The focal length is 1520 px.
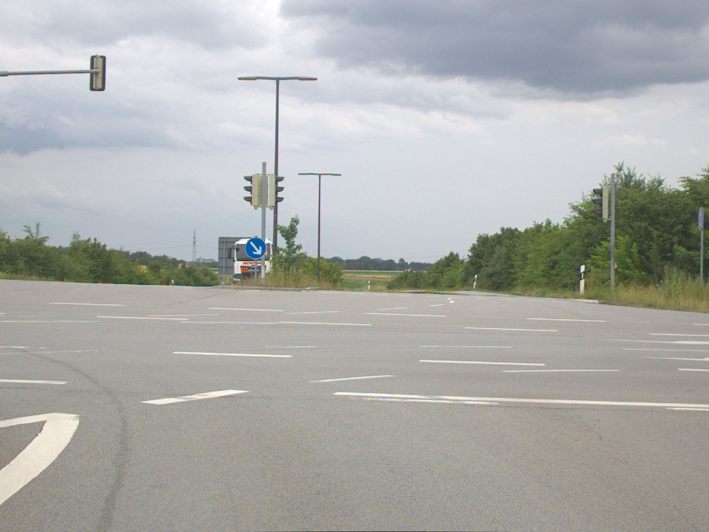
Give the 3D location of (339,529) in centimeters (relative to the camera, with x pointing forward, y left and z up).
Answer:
(793, 8, -136)

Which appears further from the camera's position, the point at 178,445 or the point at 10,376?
the point at 10,376

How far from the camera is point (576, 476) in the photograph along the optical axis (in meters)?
9.96

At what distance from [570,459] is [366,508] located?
2638mm

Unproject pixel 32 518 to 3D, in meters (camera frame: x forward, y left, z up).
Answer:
(8.05, 1.71, -1.33)

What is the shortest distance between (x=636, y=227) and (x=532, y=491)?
41.7m

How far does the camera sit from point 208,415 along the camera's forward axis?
12388mm

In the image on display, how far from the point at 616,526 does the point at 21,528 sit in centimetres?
314

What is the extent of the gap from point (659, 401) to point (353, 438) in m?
4.13

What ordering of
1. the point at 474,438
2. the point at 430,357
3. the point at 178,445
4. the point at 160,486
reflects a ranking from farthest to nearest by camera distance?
the point at 430,357
the point at 474,438
the point at 178,445
the point at 160,486

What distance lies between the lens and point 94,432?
1115 centimetres

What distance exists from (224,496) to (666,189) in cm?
4317

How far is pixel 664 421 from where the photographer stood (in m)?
12.9

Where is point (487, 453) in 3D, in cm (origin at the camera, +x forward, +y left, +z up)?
(1087, -95, -133)

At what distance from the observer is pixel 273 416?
12723 millimetres

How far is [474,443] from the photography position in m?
11.3

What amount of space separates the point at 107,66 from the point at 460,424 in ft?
110

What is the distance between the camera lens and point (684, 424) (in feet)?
41.6

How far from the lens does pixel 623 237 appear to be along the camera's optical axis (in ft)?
160

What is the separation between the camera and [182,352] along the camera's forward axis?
712 inches

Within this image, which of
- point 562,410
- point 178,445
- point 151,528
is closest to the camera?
point 151,528

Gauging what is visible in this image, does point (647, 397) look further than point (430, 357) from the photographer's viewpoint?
No

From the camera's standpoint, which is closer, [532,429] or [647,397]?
[532,429]
